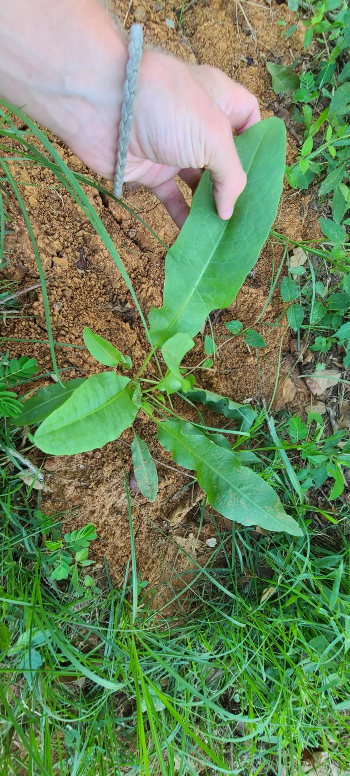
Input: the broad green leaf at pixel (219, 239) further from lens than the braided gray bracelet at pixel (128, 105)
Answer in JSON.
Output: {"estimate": true}
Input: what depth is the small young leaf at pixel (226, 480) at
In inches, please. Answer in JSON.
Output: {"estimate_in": 9.8}
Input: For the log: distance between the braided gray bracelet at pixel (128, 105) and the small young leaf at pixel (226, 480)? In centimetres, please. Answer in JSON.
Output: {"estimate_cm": 17.1}
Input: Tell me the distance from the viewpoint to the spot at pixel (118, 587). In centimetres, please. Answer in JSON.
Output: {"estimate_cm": 28.6}
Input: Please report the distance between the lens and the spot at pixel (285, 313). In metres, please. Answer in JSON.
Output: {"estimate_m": 0.322}
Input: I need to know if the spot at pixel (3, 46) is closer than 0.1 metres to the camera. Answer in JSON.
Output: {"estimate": false}
